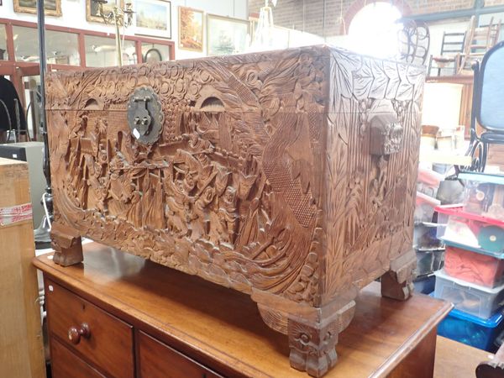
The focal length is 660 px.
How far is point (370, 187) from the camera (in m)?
1.56
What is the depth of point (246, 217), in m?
1.54
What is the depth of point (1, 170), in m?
1.97
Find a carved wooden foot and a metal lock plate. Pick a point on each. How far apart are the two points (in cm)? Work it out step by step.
Carved wooden foot: at (400, 277), depth ~ 171.1 cm
Metal lock plate: at (145, 115), depth ~ 168.3 cm
Gap in the image plane ~ 77.4 cm
Depth gap = 171.1 - 168.3 = 2.8 cm
Total distance = sqrt(gap in the image plane**2 + depth gap**2) = sqrt(77.4**2 + 2.8**2) = 77.5 cm
